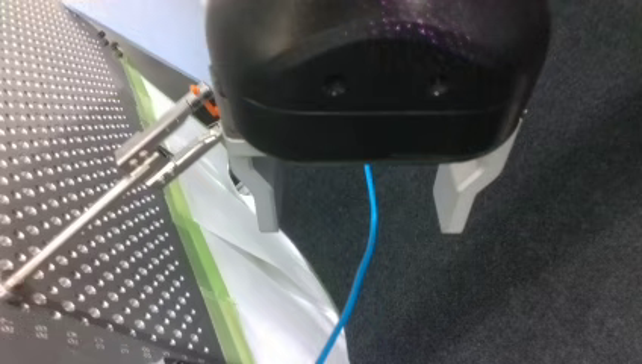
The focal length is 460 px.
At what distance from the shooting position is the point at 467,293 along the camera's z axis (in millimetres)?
689

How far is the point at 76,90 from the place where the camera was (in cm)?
54.2

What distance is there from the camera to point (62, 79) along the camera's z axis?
53.2 cm

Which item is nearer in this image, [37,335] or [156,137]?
[156,137]

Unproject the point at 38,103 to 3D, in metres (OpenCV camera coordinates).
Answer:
(-0.279, -0.090, 0.447)

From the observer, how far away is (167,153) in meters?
0.26

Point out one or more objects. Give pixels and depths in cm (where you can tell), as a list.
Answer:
- blue cable (370, 247)
- crinkled white sheet (258, 291): 58.6 cm
- perforated metal table (68, 152): 43.0 cm
- clip (162, 149): 25.5 cm

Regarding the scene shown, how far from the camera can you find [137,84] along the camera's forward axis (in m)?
0.77

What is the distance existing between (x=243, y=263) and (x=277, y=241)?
0.26 m

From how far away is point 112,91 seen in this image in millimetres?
642

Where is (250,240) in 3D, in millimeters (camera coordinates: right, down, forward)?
(-119, 69, 722)

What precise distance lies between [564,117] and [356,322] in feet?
1.57

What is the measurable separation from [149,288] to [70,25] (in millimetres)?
512

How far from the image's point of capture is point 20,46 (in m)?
0.50

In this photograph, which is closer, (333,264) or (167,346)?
(167,346)

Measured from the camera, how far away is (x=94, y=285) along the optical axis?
13.05 inches

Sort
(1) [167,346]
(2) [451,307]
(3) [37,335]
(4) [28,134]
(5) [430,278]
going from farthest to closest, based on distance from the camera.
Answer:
(5) [430,278] > (2) [451,307] > (4) [28,134] > (1) [167,346] > (3) [37,335]

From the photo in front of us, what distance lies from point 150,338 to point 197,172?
0.43 meters
